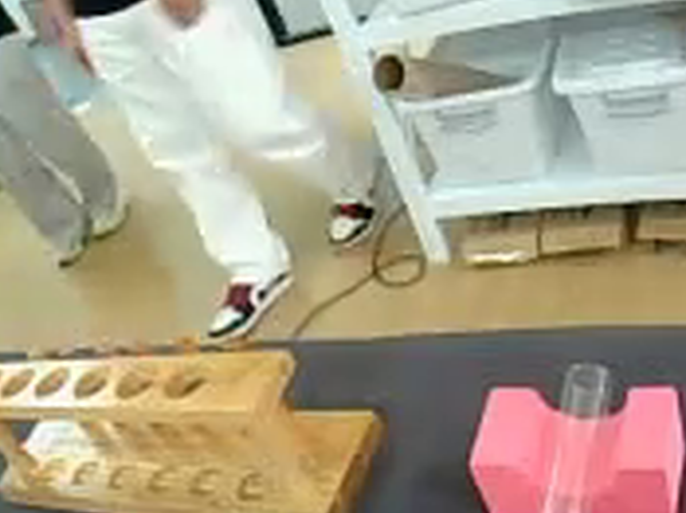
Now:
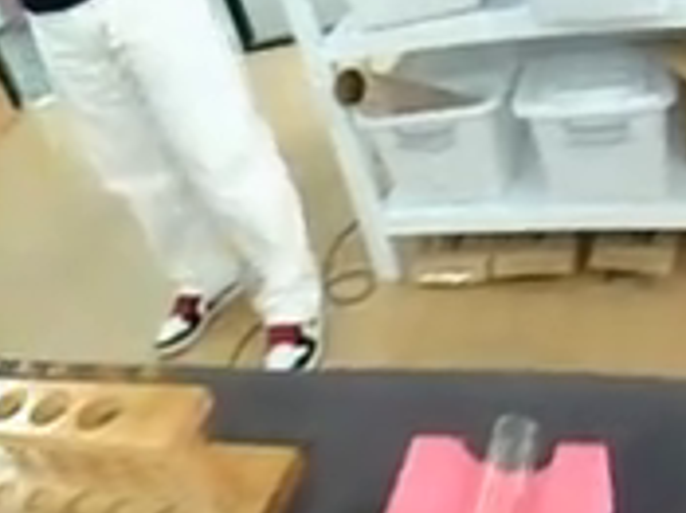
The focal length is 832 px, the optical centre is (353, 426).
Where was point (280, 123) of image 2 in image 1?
[321, 114]
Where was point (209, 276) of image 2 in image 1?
[261, 264]
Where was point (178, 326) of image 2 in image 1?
[232, 316]
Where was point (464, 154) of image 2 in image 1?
[506, 134]
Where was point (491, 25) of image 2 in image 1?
[525, 5]
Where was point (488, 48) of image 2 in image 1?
[523, 28]
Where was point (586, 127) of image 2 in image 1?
[624, 100]
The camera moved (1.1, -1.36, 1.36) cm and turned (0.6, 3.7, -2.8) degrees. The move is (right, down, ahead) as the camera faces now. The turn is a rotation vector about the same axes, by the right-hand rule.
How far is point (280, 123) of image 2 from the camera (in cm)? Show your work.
Same point in image 1: (321, 114)
Lens distortion: too large to triangulate
Depth ≈ 275.2 cm
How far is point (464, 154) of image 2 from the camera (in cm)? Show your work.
Same point in image 1: (506, 134)
Lens distortion: too large to triangulate
Depth ≈ 157.1 cm
